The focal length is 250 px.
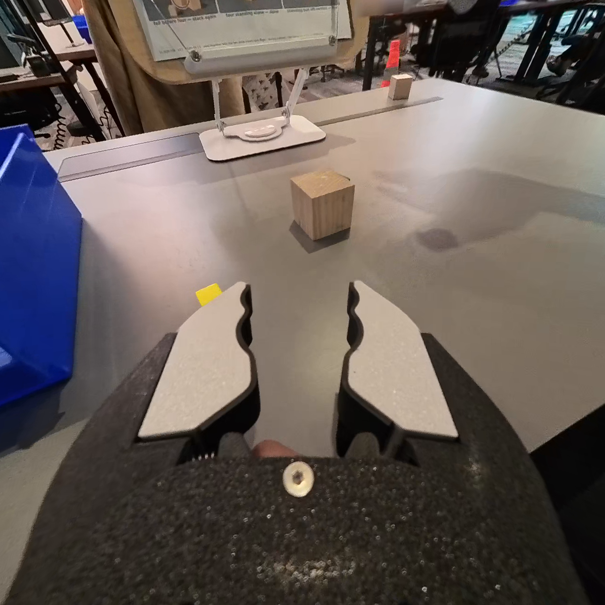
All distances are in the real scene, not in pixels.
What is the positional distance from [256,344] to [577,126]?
0.666m

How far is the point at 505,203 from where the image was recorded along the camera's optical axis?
1.018 feet

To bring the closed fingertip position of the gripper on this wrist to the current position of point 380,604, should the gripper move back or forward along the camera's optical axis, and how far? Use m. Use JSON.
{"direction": "back", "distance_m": 0.107}

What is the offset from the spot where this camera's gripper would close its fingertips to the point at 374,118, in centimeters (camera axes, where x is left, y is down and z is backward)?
(-15.3, -38.0, -39.3)

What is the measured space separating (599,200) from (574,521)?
0.342 metres

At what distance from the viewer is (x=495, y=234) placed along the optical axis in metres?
0.274

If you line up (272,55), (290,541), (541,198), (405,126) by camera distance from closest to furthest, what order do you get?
(290,541) → (541,198) → (272,55) → (405,126)

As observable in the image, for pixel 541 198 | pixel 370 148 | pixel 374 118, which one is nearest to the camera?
pixel 541 198

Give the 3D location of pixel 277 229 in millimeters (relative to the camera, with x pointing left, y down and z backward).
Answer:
(30, -88, -304)

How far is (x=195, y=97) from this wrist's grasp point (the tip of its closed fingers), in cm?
171.6

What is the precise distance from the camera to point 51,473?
0.156m

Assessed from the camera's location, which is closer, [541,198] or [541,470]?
[541,470]

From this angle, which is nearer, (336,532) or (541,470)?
(336,532)

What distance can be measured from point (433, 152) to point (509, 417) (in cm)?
41.3

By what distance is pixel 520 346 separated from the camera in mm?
191

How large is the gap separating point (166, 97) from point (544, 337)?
178.2 centimetres

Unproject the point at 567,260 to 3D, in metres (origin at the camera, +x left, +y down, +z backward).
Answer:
(-0.255, -0.040, -0.244)

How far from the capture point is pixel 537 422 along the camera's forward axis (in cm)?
15.8

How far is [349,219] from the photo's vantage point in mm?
288

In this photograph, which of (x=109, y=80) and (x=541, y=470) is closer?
(x=541, y=470)

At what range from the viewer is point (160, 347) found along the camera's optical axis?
8.5 centimetres

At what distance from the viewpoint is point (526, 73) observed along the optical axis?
3.151 metres

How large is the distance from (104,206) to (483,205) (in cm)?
50.6

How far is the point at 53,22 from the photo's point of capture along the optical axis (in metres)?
1.997

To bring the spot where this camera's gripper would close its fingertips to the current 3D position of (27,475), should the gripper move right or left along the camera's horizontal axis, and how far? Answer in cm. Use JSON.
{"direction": "left", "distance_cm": 16.7}

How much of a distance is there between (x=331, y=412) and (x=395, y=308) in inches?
3.86

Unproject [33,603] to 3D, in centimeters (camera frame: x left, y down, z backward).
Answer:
(4.1, 4.6, -3.8)
